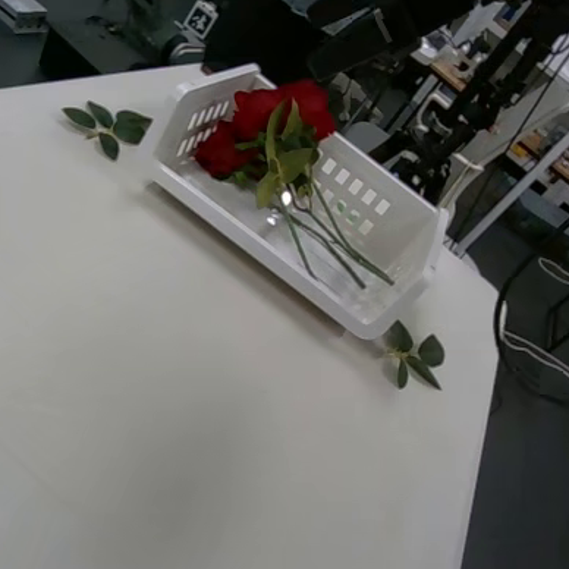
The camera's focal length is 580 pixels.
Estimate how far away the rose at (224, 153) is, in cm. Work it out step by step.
Real size ~ 5.8 cm
Edge pixels: (209, 138), (240, 169)
Apparent size = sqrt((240 - 209)**2 + (169 - 138)**2) = 44 px
Distance = focal length * real size / apparent size = 580 * 5.8 / 44 = 76.5 cm
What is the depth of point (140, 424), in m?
0.471
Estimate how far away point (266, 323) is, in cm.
64.7
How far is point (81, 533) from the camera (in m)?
0.389
